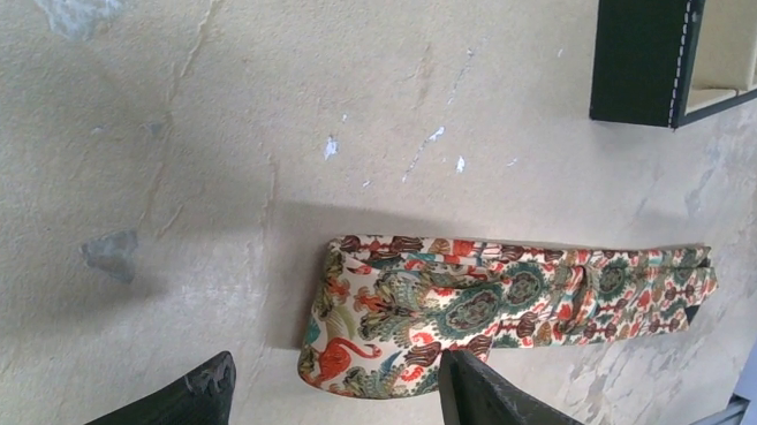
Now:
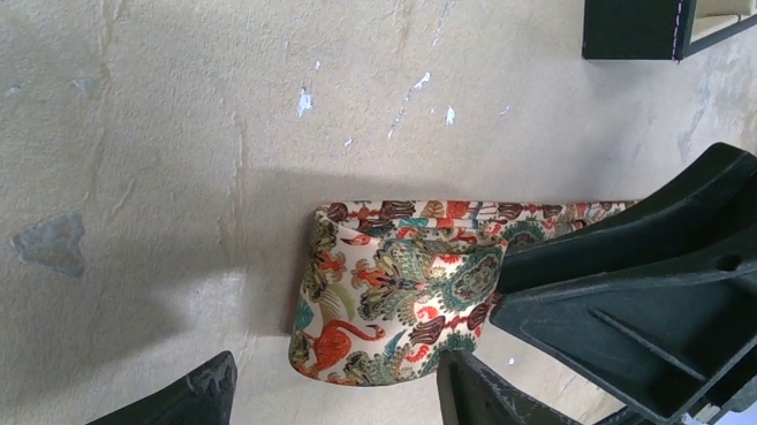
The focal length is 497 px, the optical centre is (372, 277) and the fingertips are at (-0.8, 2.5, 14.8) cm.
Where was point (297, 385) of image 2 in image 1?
[304, 394]
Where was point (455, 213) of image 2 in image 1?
[461, 251]
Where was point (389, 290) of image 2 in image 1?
[386, 315]
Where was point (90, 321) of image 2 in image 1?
[133, 320]
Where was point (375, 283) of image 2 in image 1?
[373, 308]
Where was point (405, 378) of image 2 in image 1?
[398, 394]
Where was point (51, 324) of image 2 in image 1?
[102, 319]
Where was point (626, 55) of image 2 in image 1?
[627, 120]
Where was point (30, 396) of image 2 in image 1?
[78, 380]
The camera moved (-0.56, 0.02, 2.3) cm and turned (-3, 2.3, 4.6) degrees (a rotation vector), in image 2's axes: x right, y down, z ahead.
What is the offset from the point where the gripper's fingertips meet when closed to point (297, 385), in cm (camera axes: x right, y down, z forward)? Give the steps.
Match in image 1: (304, 394)
Lens distortion: small, but the shift is too small to rely on once the turn is undone
Depth by eye ≈ 19.9 cm
Right of the camera = (x − centre x) × depth ÷ focal length = (297 − 372) × 19.9 ÷ 497 = -3.0 cm
Down from the camera = (y − centre y) × depth ÷ focal length = (385 − 277) × 19.9 ÷ 497 = 4.3 cm
From the fingertips = (right, down, depth) − fingertips = (-3.0, 4.3, 19.9) − (-0.8, 2.5, 14.8) = (-2.2, 1.8, 5.1) cm
If I closed now, would that point be between the fingertips? no
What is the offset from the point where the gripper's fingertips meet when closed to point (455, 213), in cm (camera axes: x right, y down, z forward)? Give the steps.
Match in image 1: (461, 251)
Lens distortion: small, but the shift is too small to rely on once the turn is undone
Depth by eye ≈ 21.7 cm
Right of the camera = (x − centre x) × depth ÷ focal length = (455 − 372) × 21.7 ÷ 497 = 3.6 cm
Down from the camera = (y − centre y) × depth ÷ focal length = (213 − 277) × 21.7 ÷ 497 = -2.8 cm
From the fingertips = (right, down, depth) − fingertips = (3.6, -2.8, 21.7) − (-0.8, 2.5, 14.8) = (4.4, -5.3, 6.9) cm
If I closed now, would that point be between the fingertips? no
